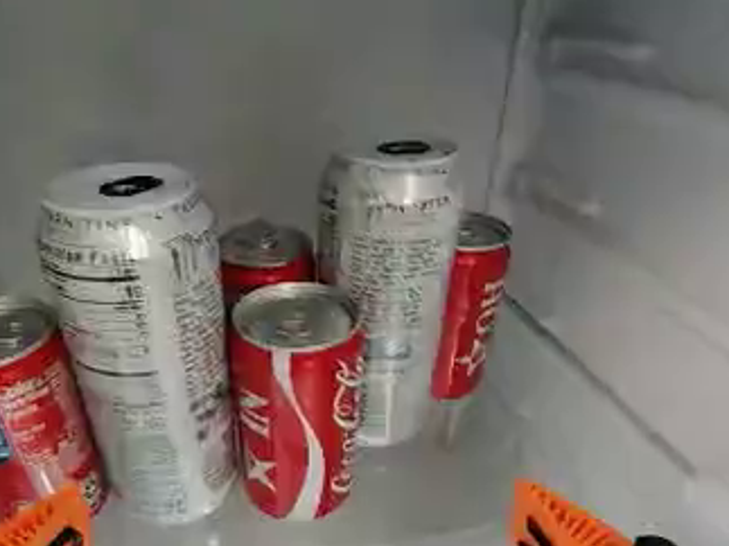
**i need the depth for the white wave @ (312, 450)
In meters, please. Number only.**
0.222

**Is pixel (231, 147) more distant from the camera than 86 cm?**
no

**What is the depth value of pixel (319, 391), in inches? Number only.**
8.3

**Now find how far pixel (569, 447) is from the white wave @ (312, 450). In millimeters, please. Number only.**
225

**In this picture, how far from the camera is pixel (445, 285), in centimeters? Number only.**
26.9

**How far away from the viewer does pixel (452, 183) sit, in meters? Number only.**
0.246

